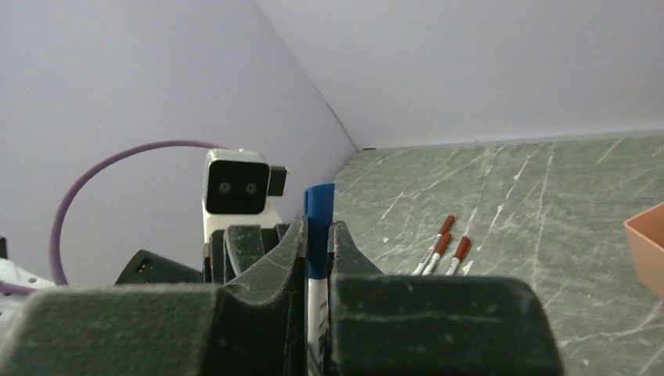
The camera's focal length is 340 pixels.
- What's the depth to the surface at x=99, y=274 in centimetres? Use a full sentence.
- The distance between the camera and the surface at x=99, y=274 comes out to 65.5 centimeters.
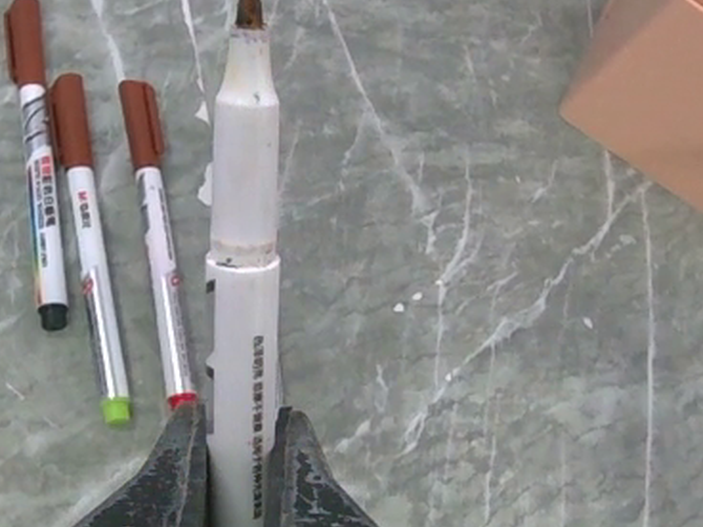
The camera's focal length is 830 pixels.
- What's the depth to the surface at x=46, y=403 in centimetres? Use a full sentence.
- The distance between the camera and the surface at x=46, y=403 comes out to 28.1 centimeters.
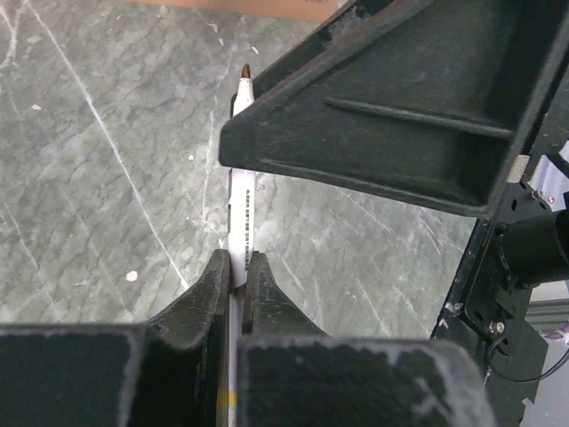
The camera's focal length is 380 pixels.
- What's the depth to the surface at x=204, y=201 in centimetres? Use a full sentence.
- The distance between the camera and the surface at x=204, y=201 comes out to 28.0 centimeters.
